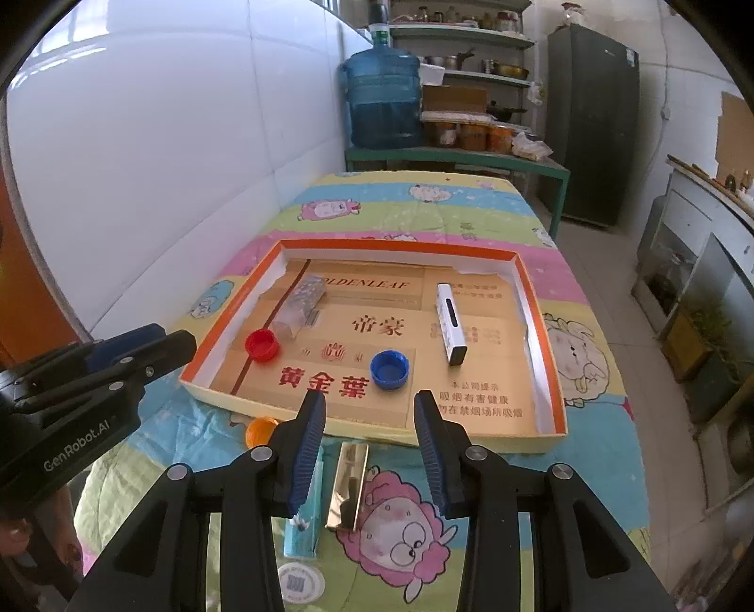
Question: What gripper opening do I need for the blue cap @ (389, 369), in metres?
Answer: 0.032 metres.

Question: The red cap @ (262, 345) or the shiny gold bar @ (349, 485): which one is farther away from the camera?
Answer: The red cap.

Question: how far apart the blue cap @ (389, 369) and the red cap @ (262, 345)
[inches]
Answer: 4.8 inches.

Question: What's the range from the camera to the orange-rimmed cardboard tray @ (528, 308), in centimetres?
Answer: 26.0 centimetres.

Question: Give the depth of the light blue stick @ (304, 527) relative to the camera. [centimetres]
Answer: 14.4 centimetres.

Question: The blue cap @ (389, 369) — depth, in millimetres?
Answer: 237 millimetres.

